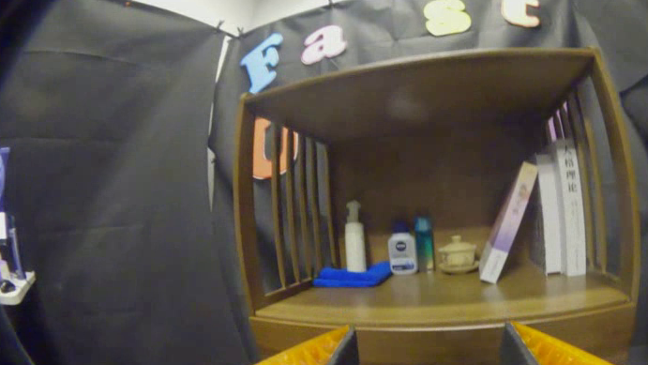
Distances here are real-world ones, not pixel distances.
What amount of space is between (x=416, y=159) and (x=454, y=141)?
0.335 ft

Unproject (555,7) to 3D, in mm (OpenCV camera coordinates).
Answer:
(908, -979, 832)

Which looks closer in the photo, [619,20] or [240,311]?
[619,20]

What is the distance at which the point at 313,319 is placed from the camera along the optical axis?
0.390 m

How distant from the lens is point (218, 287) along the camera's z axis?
48.57 inches

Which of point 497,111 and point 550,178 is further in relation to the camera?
point 497,111

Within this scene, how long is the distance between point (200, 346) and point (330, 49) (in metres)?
1.629

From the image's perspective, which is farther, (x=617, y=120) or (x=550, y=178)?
(x=550, y=178)

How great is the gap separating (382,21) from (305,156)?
1.046m

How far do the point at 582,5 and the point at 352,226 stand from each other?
142.3 cm

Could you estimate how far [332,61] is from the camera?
4.260 feet

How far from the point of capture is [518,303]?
30.6cm

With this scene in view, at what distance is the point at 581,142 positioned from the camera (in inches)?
13.88

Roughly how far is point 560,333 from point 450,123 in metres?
0.526

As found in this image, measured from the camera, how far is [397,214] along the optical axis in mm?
695

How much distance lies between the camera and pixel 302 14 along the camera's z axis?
149.5 cm

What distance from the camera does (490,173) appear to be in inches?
23.84

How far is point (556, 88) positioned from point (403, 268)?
1.736 ft

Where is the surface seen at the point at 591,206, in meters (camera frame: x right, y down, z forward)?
(0.416, 0.037, 0.338)

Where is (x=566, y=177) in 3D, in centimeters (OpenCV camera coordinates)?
(38.8, -1.8, 37.5)

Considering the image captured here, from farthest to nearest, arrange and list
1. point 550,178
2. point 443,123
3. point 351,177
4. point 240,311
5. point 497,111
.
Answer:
point 240,311 > point 351,177 > point 443,123 > point 497,111 > point 550,178

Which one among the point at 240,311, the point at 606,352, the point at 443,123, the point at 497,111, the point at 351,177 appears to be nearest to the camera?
the point at 606,352

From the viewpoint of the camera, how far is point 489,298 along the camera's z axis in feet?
1.164
